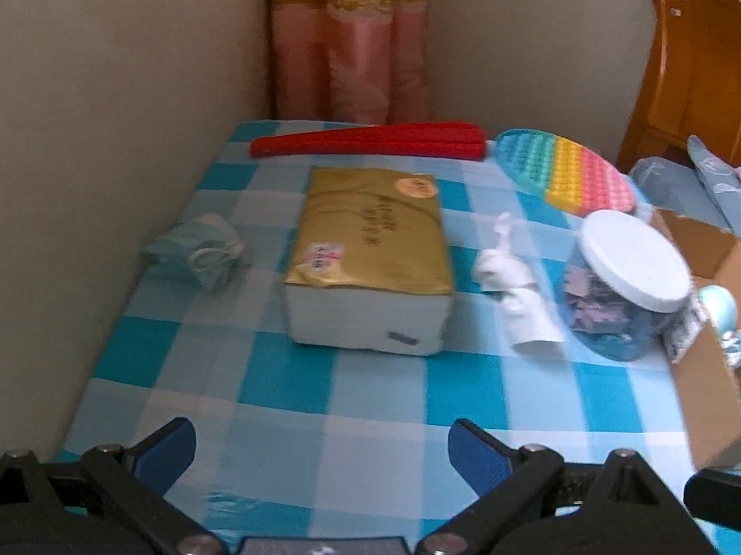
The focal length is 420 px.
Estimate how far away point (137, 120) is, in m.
0.280
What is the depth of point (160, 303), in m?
0.308
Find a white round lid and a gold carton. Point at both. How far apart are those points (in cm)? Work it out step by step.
White round lid: at (631, 257), depth ≈ 24.0 cm
Gold carton: at (369, 226), depth ≈ 26.3 cm
Difference across the image ≈ 19.4 cm
Depth difference = 26.3 - 24.0 = 2.3 cm
Straight-line distance = sqrt(difference across the image^2 + depth difference^2) = sqrt(19.4^2 + 2.3^2) = 19.5 cm
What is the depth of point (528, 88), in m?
0.990
